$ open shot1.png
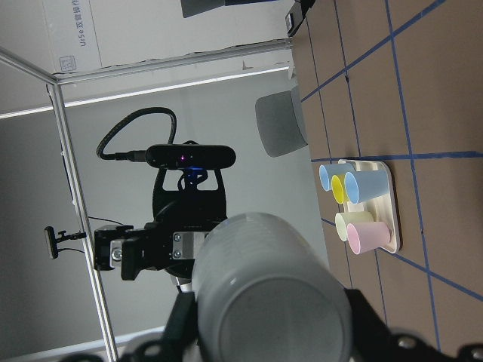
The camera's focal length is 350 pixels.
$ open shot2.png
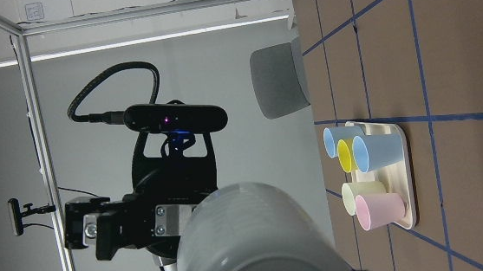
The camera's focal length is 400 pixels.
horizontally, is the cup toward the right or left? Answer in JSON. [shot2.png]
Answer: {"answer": "right"}
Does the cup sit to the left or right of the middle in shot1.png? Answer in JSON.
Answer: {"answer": "right"}
